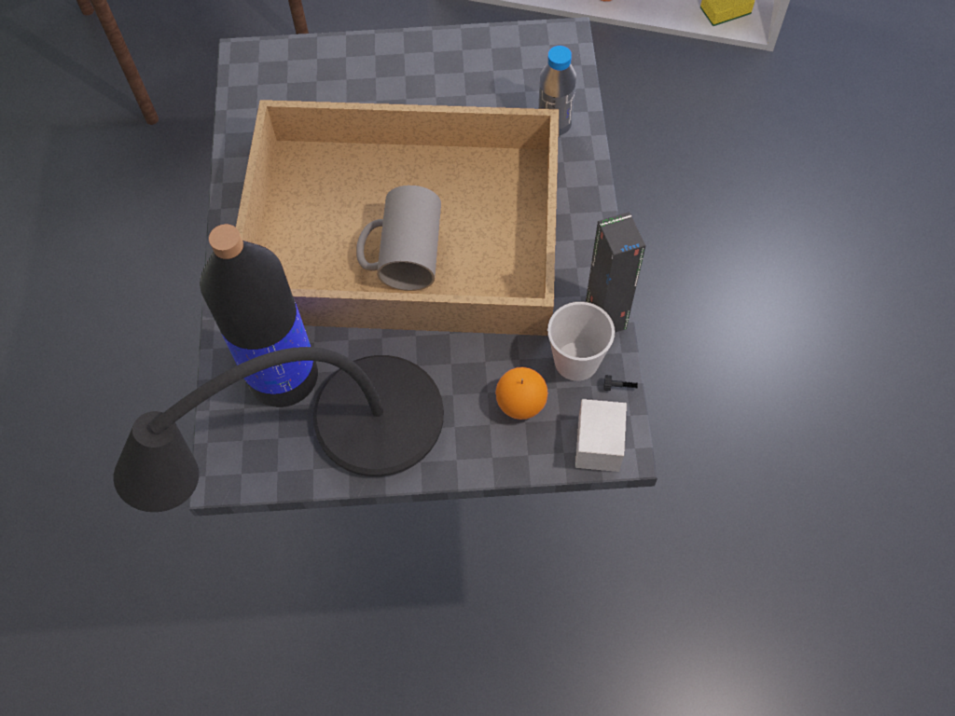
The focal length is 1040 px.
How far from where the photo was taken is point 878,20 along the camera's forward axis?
2.391 metres

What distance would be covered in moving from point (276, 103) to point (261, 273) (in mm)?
425

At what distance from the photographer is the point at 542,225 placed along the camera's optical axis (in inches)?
54.64

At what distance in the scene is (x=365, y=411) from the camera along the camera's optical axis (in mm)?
1254

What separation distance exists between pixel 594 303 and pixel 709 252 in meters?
0.912

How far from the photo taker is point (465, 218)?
1.395 meters

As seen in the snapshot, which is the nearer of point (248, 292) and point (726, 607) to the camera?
point (248, 292)

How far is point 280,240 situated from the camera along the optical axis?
1384mm

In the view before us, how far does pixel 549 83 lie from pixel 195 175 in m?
1.104

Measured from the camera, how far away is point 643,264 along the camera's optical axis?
6.918 feet

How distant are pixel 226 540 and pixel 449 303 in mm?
834

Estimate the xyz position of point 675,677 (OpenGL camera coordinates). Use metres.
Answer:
(0.332, -0.534, -1.745)

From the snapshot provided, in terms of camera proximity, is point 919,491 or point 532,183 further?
point 919,491

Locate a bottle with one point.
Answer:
(256, 314)

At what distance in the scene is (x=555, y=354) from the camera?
1.242m

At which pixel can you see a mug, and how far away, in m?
(406,239), 1.295 m

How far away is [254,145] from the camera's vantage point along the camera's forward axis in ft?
4.479

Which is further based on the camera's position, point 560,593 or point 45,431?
point 45,431

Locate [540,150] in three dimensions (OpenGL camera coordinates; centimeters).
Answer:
(8.7, 28.7, -144.3)
